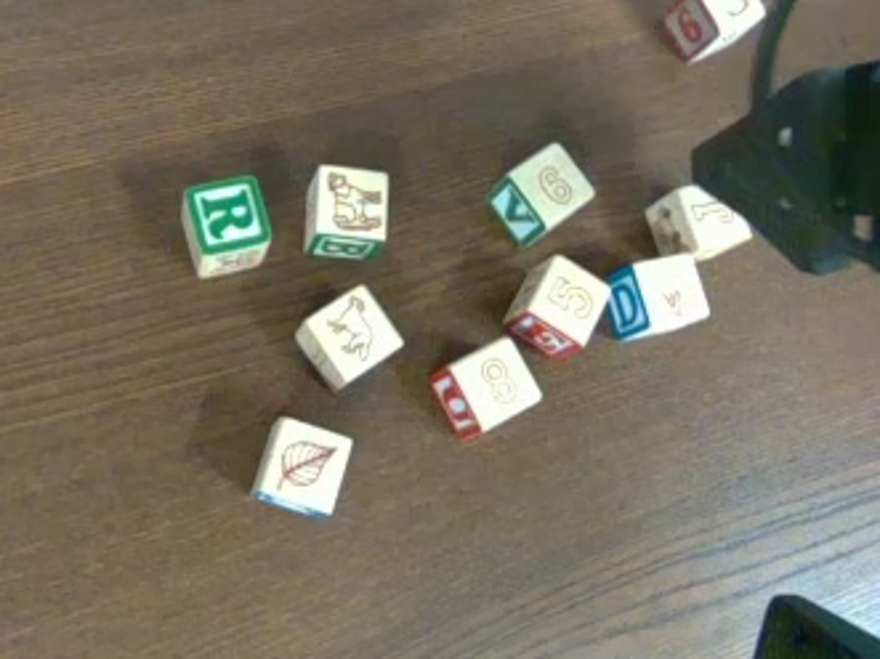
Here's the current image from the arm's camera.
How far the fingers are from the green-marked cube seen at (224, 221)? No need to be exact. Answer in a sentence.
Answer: From the fingertips, the distance to the green-marked cube seen at (224, 221) comes to 269 mm.
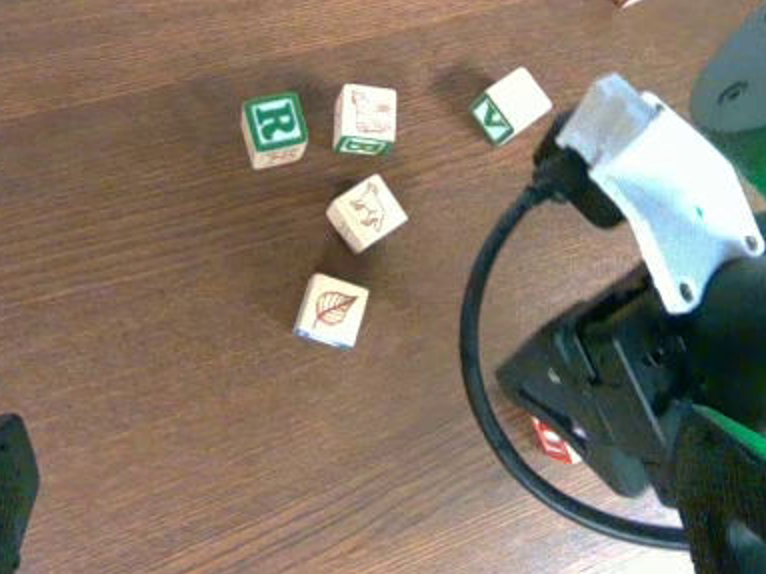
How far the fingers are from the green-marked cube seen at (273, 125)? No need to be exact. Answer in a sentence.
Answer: From the fingertips, the distance to the green-marked cube seen at (273, 125) comes to 270 mm.
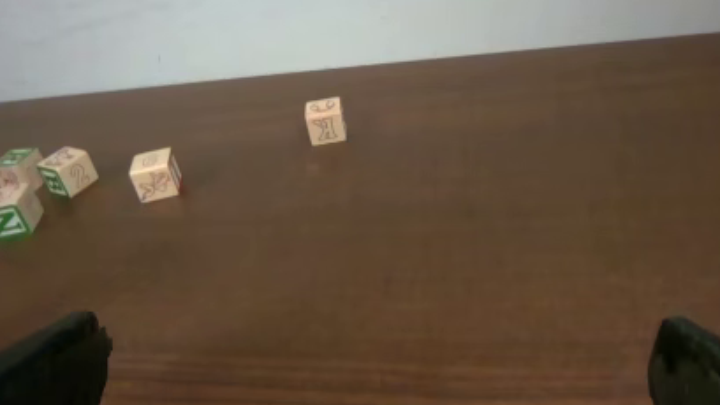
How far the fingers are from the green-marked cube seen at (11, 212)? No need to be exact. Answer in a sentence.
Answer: From the fingertips, the distance to the green-marked cube seen at (11, 212) comes to 440 mm.
